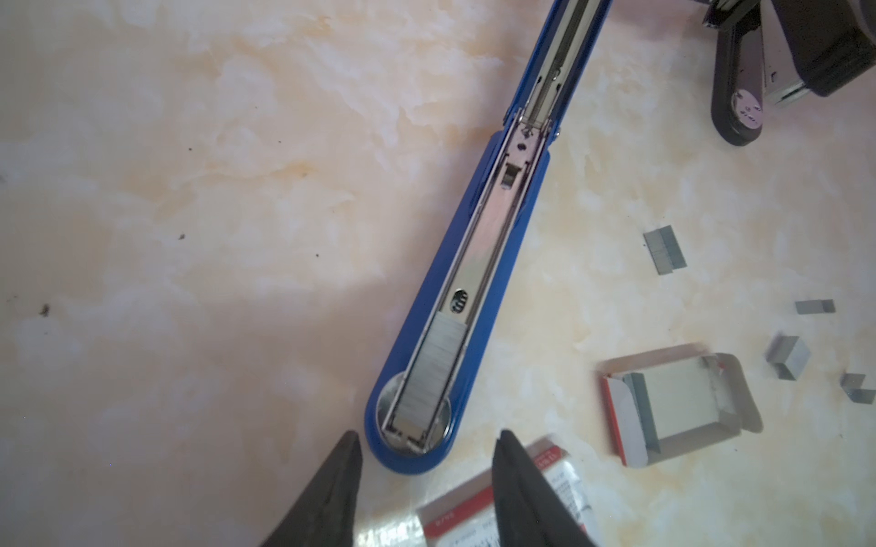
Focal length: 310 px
How far should the end effector advance along its axis to be level with the stapler located at (415, 409) (millimetres)? No need to be exact.
17 mm
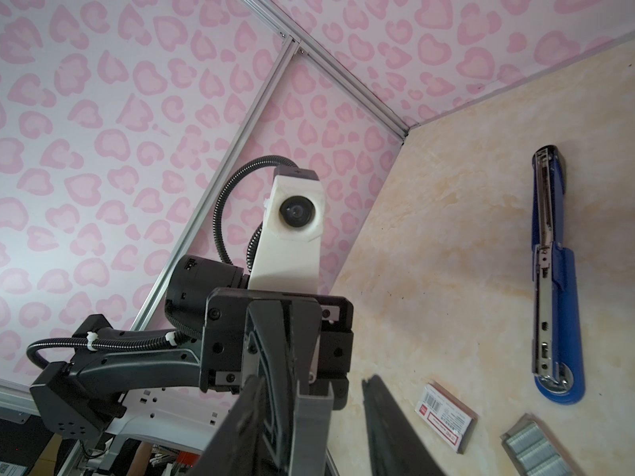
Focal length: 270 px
How far should the end effector advance along its axis to be level with the blue stapler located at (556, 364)?
(1) 69 mm (2) 110 mm (3) 27 mm (4) 43 mm
2
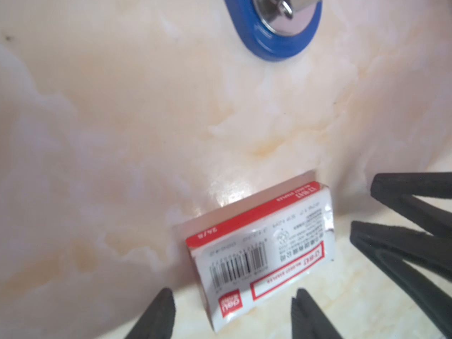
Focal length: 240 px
How far should the end effector advance along its axis to be level with the white-and-red cardboard box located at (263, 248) (millimetres)? No need to be exact.
17 mm
